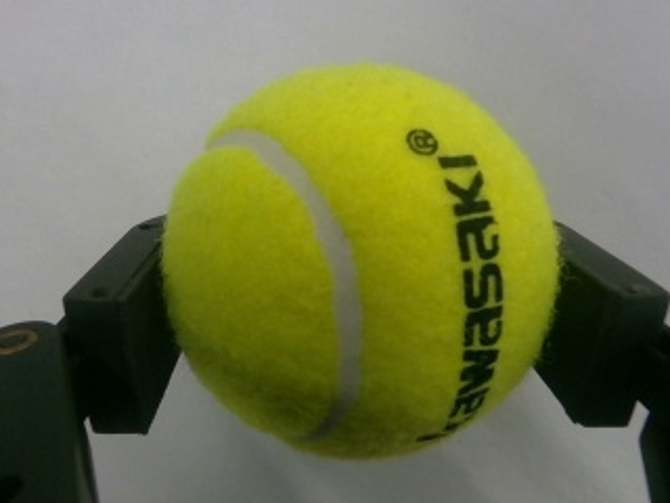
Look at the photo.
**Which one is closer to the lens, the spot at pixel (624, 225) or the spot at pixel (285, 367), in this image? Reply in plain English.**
The spot at pixel (285, 367) is closer to the camera.

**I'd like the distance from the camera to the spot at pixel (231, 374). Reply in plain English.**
Depth: 7.1 cm.

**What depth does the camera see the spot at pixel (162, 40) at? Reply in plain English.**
The depth is 14.9 cm.

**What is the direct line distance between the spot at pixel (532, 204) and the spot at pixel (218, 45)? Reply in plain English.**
Best guess: 12.0 cm.

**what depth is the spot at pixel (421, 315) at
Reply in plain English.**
Roughly 6.2 cm from the viewpoint.

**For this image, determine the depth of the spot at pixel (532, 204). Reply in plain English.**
About 6.9 cm.

